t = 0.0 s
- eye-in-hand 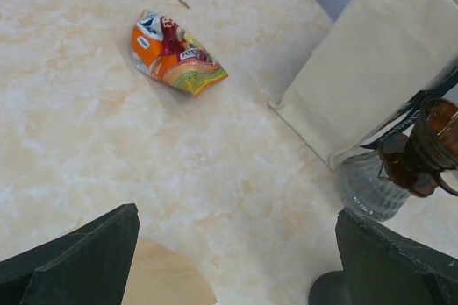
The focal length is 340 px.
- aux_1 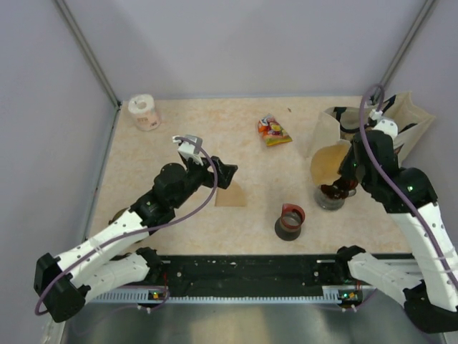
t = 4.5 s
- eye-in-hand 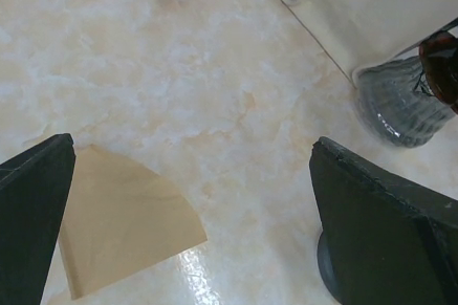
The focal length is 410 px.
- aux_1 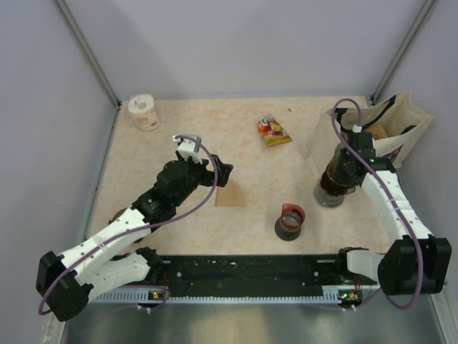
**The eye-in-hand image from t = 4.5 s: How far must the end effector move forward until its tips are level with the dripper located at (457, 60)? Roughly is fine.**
0.20m

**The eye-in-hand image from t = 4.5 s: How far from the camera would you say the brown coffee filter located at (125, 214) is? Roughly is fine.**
0.33m

